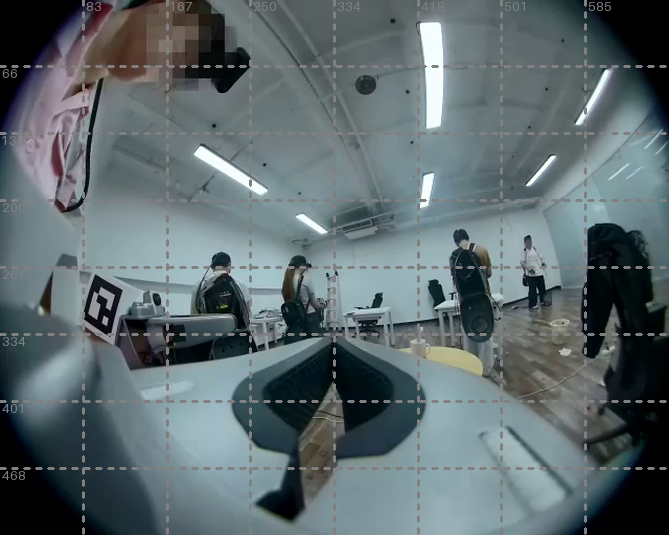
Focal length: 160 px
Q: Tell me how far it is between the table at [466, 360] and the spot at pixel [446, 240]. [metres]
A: Approx. 4.23 m
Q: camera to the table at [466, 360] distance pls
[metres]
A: Approx. 0.59 m
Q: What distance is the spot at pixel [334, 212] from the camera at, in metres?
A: Approx. 4.25 m
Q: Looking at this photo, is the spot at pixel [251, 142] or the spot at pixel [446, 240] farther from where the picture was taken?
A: The spot at pixel [446, 240]
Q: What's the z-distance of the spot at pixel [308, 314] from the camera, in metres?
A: Approx. 1.71 m
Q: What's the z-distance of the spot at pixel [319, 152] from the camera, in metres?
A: Approx. 2.37 m
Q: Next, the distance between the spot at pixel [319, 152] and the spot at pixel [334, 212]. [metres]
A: Approx. 1.96 m
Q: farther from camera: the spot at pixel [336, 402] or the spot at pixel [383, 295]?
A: The spot at pixel [383, 295]
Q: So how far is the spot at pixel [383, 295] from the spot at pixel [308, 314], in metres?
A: Approx. 3.21 m
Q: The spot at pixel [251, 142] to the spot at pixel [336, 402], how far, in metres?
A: Approx. 3.23 m
